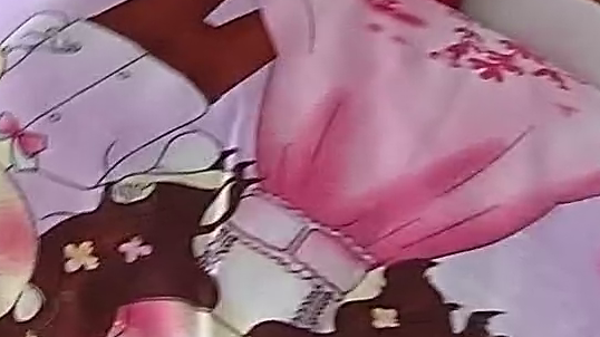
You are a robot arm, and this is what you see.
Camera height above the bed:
0.220 meters.
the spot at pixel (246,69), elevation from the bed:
0.000 meters.
